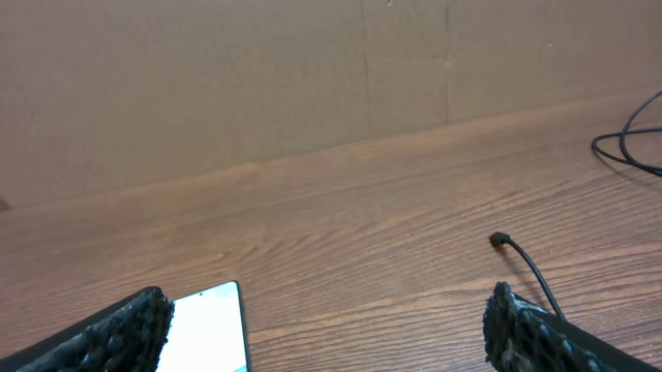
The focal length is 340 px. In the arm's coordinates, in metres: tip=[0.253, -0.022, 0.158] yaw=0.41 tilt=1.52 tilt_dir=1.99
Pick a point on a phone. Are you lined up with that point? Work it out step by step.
Phone: pixel (205, 346)
Spot straight below the gripper: below the picture
Offset right in the picture ≈ -0.127 m
Offset up in the picture ≈ 0.109 m
Picture right, in the arm's axes = (cos(yaw), sin(yaw)) = (cos(0.41), sin(0.41)) = (0.917, 0.399)
Picture up, in the arm's axes = (-sin(yaw), cos(yaw)) = (-0.399, 0.917)
Move = offset right × picture right + offset up × picture up = -0.127 × (0.917, 0.399) + 0.109 × (-0.399, 0.917) = (-0.160, 0.049) m
New position = tip + move = (0.253, -0.022) + (-0.160, 0.049) = (0.093, 0.027) m
Distance to move = √((-0.160)² + 0.049²) = 0.167 m
Lined up (within 0.02 m)? 0.167 ≥ 0.02, so no
